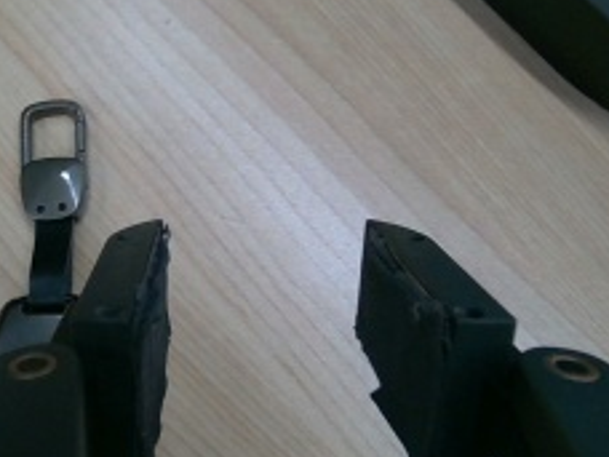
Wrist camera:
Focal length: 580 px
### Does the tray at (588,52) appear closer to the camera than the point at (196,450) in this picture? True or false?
false

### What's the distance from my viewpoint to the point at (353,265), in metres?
0.190 m

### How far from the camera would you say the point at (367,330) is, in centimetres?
10.1 cm

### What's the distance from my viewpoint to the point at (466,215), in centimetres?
20.0 cm

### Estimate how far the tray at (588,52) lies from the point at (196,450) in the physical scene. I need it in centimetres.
17.7 cm

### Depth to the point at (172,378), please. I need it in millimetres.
173 mm

